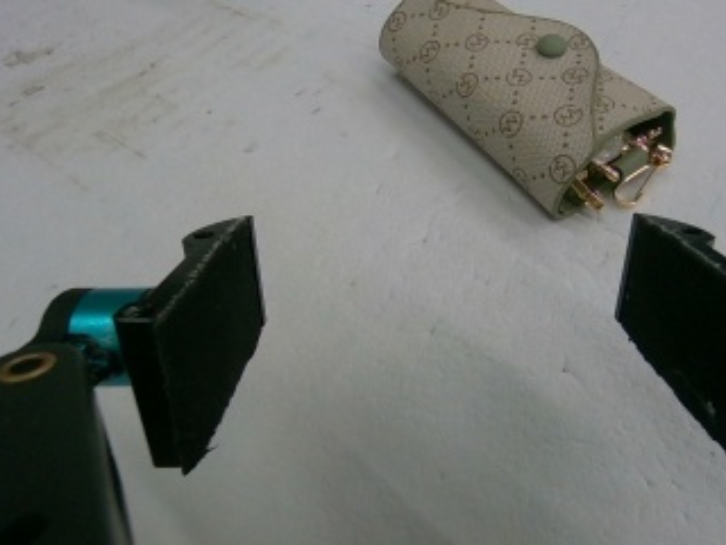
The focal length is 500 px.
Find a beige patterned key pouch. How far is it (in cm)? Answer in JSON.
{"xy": [566, 123], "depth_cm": 15.0}
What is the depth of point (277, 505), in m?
0.116
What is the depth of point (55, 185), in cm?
17.8
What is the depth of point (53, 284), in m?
0.153
